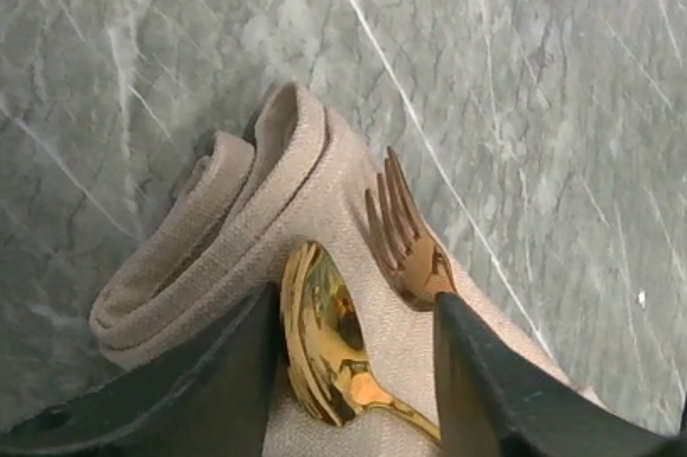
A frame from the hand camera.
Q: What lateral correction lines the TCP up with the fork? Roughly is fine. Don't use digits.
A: Right sixteen millimetres.
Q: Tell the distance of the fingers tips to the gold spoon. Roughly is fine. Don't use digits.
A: Twenty-two millimetres.
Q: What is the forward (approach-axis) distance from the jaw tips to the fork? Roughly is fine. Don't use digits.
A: Thirty-eight millimetres.
